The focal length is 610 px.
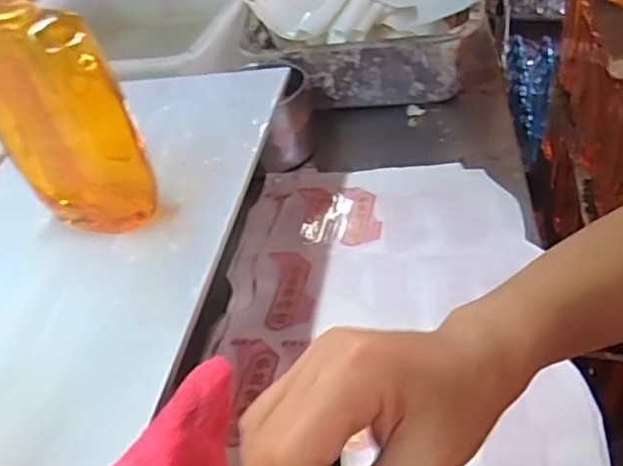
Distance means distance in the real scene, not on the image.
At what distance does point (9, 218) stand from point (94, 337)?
169 millimetres

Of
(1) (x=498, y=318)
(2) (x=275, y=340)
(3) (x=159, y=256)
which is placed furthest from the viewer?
(2) (x=275, y=340)

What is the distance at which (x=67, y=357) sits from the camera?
15.54 inches

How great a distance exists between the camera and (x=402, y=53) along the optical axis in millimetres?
749

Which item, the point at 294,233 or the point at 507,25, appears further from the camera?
the point at 507,25

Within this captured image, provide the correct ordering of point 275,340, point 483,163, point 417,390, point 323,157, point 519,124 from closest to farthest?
point 417,390 → point 275,340 → point 483,163 → point 323,157 → point 519,124

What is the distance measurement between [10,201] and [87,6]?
2.578ft

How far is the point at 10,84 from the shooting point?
1.427 ft

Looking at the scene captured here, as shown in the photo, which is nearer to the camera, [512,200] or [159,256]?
[159,256]

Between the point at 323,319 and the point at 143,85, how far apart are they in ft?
1.085

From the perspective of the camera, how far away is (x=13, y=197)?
0.538 m

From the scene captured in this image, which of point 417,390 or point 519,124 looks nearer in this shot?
point 417,390

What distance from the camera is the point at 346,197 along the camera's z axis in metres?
0.672

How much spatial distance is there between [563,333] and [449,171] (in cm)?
41.5

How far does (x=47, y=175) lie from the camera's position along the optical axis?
18.56 inches

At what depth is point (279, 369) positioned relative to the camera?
502mm

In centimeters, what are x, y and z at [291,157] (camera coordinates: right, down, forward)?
(-2.2, -9.0, 73.6)

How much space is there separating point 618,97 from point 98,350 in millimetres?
751

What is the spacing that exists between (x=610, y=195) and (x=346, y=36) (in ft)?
1.319

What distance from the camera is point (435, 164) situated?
687 mm

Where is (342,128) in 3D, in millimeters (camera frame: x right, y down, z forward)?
(44, -141, 830)

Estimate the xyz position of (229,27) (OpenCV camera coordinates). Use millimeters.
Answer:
(-105, -271, 823)

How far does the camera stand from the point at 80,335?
0.403 meters
